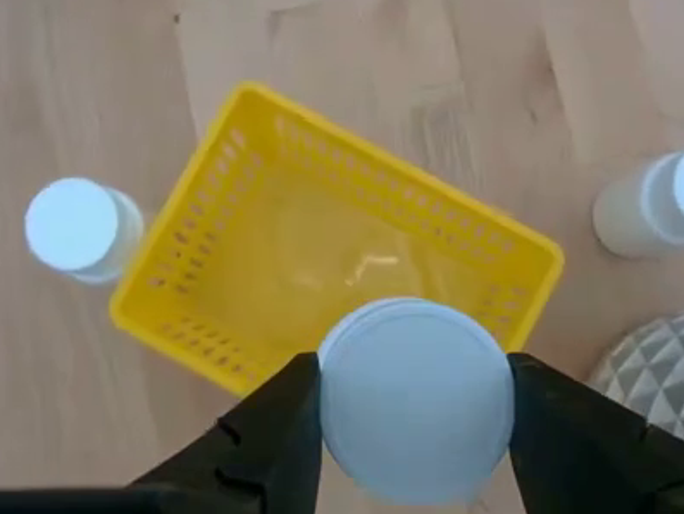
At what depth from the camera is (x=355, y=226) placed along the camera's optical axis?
28.3 cm

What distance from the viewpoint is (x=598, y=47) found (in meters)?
0.293

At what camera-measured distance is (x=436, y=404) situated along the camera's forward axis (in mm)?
97

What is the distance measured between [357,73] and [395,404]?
0.754ft

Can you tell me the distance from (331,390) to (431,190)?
14.5 centimetres

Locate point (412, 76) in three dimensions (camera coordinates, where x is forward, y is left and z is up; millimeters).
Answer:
(292, -37, 93)

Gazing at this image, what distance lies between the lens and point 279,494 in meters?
0.067

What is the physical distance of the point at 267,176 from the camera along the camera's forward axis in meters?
0.282

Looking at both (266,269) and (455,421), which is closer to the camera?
(455,421)

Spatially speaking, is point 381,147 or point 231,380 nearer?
point 231,380

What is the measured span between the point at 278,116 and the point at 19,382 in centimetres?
18.4

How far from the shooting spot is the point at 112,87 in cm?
29.4

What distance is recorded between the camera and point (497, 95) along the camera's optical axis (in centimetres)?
29.1

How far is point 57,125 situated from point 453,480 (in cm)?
27.8

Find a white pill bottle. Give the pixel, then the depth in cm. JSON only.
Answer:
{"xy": [417, 401], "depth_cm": 9.7}

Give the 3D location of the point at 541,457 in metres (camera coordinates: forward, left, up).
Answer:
(0.082, -0.030, -0.030)

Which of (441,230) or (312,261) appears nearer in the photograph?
(441,230)

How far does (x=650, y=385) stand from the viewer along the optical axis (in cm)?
20.7
